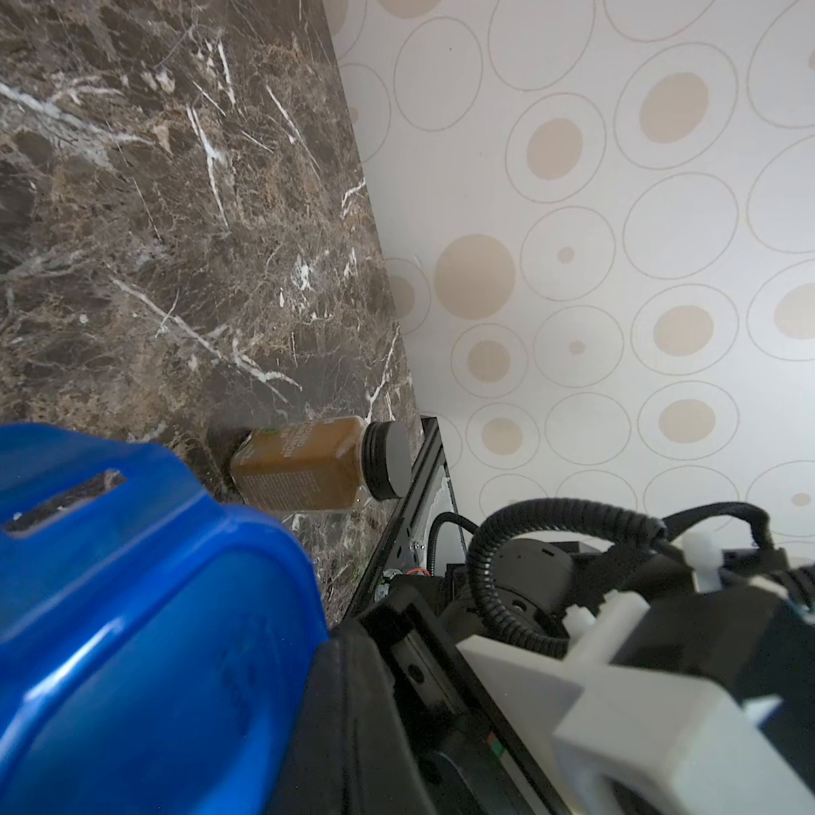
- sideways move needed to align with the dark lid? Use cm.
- Right 2.6 centimeters
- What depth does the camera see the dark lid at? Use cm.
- About 24.6 centimeters
